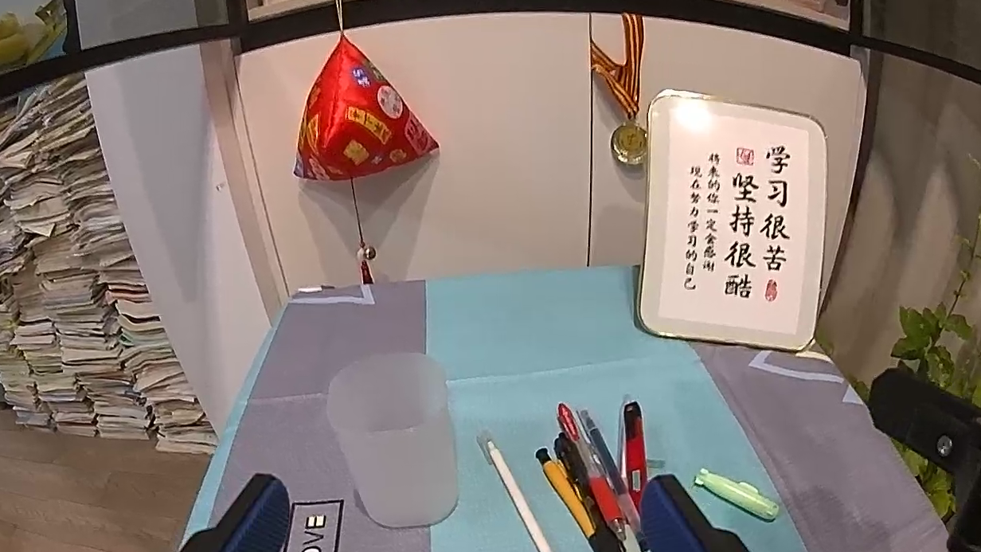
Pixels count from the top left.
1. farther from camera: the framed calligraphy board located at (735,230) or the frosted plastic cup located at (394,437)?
framed calligraphy board
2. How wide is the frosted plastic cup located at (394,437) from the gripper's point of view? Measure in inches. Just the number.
2.6
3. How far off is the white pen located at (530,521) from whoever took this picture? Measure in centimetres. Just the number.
30.4
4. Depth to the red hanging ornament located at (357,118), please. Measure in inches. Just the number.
20.8
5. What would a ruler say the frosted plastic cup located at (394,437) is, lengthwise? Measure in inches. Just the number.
4.5
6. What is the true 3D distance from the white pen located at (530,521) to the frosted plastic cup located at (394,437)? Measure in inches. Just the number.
4.5
